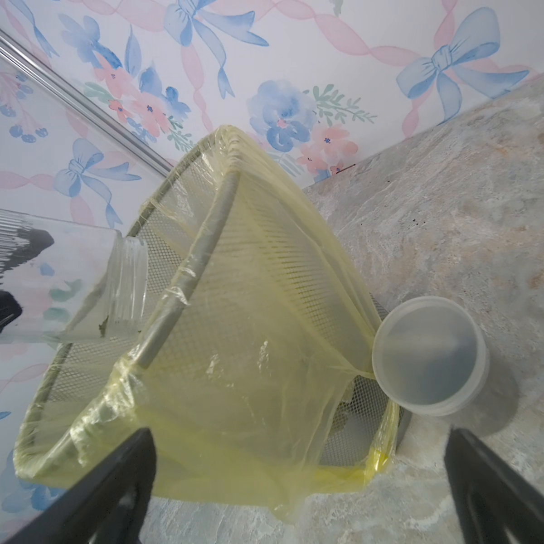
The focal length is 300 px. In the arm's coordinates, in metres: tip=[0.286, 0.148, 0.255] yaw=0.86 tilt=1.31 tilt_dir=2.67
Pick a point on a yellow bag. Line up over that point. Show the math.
Yellow bag: at (243, 372)
Going straight down, the gripper lands at: (523, 527)
Offset right in the image ≈ -0.064 m
Offset up in the image ≈ 0.050 m
Image right, in the arm's axes = (cos(yaw), sin(yaw)) = (cos(0.86), sin(0.86)) = (0.652, 0.758)
Image up, in the arm's axes = (-sin(yaw), cos(yaw)) = (-0.758, 0.652)
Move = offset right · image right + offset up · image up = -0.064 · (0.652, 0.758) + 0.050 · (-0.758, 0.652) = (-0.080, -0.016) m
Goal = tip + move = (0.286, 0.148) + (-0.080, -0.016) = (0.206, 0.132) m
Length of the move = √((-0.080)² + (-0.016)²) = 0.082 m
Lined up before moving (within 0.02 m)? 0.082 ≥ 0.02, so no
